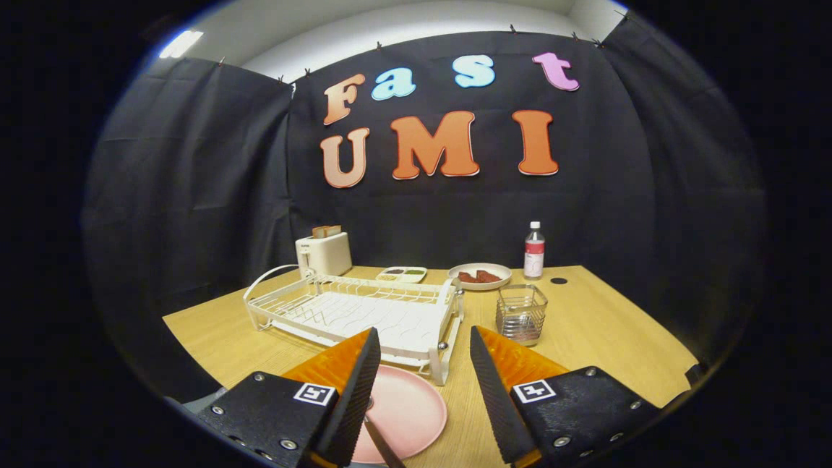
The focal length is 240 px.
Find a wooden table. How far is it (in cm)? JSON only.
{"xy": [603, 340], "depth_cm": 28.0}
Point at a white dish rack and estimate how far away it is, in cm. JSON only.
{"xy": [358, 310], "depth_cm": 48.0}
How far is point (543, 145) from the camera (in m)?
0.72
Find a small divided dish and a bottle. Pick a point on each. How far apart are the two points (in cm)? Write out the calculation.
Small divided dish: at (402, 273), depth ≈ 74.7 cm
Bottle: at (533, 250), depth ≈ 63.0 cm
Gap across the image ≈ 39.4 cm
Depth gap = 74.7 - 63.0 = 11.7 cm
Total distance = √(gap across the image² + depth gap²) = √(39.4² + 11.7²) = 41.1 cm
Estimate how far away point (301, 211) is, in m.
1.07
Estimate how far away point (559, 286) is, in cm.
56.3
